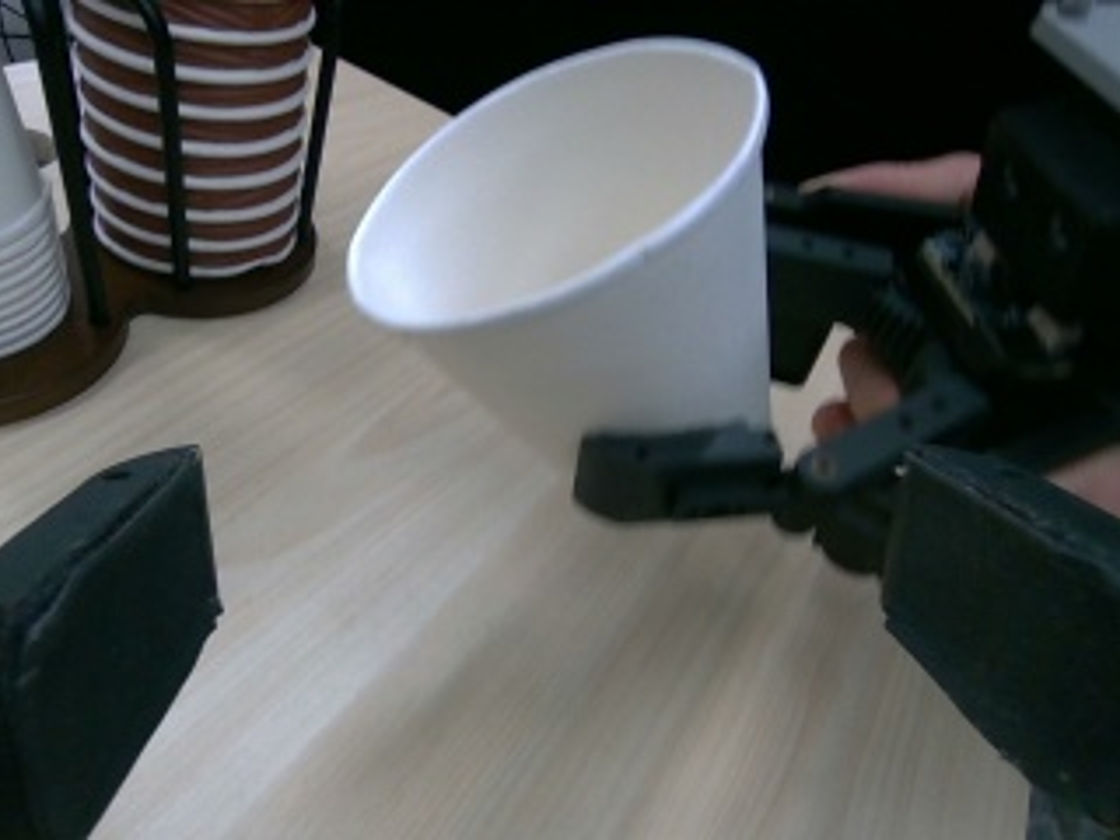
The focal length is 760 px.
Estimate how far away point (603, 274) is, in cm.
11.4
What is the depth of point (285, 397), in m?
0.301
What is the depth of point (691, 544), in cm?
29.3
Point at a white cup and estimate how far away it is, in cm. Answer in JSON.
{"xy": [554, 257], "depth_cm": 18.1}
